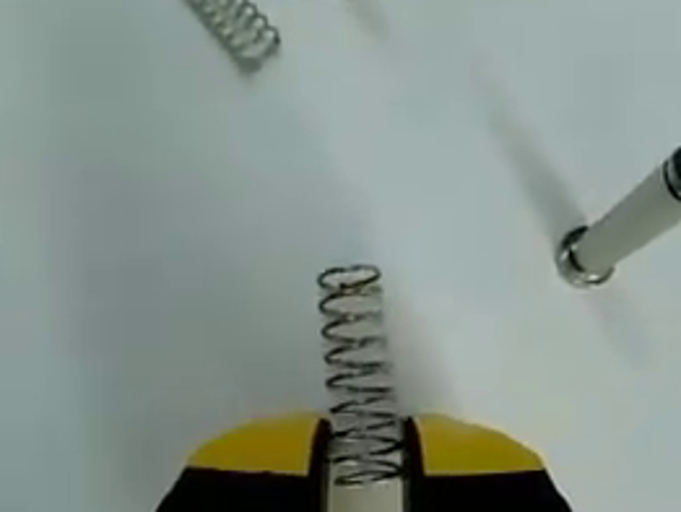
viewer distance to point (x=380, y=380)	13.0cm
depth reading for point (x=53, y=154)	15.0cm
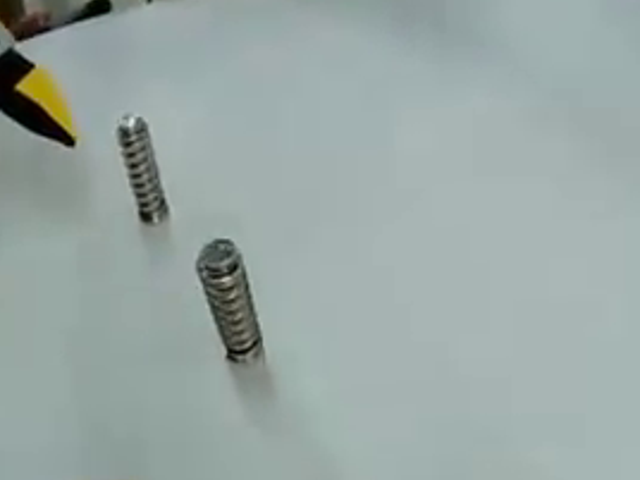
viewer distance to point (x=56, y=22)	69.2cm
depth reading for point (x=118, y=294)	22.3cm
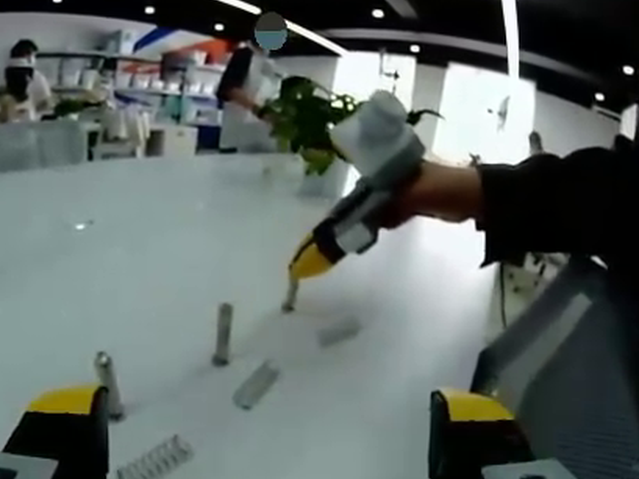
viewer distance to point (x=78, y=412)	6.5cm
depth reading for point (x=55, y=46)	273.0cm
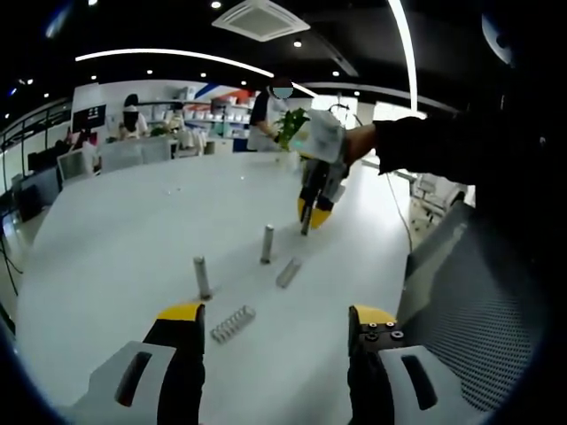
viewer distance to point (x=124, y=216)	31.6cm
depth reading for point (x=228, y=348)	14.2cm
